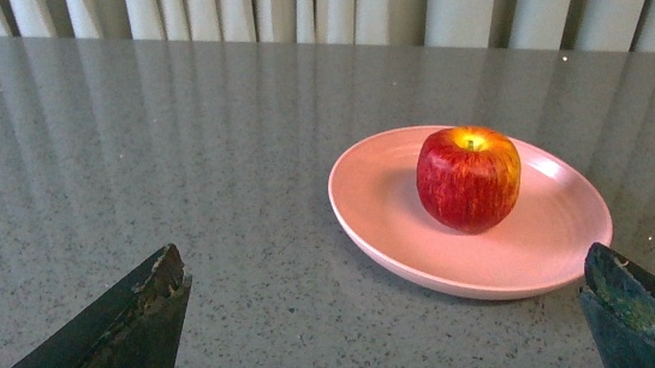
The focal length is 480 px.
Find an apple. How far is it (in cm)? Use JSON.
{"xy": [468, 167], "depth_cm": 30.2}
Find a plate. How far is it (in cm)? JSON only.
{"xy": [529, 256], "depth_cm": 31.6}
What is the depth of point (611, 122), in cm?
51.3
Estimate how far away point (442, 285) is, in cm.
26.8
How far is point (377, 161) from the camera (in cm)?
39.8
